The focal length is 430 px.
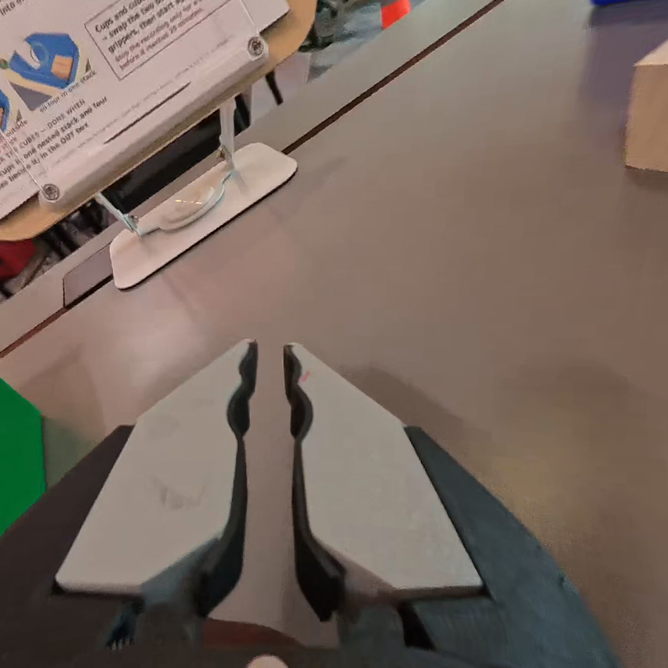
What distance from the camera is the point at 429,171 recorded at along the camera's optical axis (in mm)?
353

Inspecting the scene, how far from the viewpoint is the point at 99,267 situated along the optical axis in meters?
0.497

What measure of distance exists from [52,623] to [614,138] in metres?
0.351

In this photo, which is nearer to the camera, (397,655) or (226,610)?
(397,655)

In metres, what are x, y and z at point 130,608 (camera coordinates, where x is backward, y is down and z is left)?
(-0.054, 0.040, 0.029)

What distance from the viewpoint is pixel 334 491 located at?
77mm

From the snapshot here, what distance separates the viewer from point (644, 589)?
0.441ft

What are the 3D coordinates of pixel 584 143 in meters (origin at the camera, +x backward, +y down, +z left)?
(-0.303, -0.112, -0.147)

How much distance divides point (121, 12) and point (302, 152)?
7.99 inches

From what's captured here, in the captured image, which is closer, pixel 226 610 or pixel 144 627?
pixel 144 627

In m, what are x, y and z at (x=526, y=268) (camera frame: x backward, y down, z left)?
(-0.245, -0.031, -0.096)

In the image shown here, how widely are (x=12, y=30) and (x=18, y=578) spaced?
0.398m

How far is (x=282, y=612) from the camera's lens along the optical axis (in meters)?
0.157

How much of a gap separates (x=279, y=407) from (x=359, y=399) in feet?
0.453

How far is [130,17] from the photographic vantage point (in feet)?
1.075

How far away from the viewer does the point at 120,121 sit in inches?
13.05

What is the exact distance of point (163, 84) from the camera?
13.32 inches

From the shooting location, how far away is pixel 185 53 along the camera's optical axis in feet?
1.119

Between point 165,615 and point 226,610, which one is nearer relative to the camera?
point 165,615

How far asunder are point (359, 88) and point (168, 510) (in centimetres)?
56.6

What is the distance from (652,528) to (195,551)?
5.89 inches
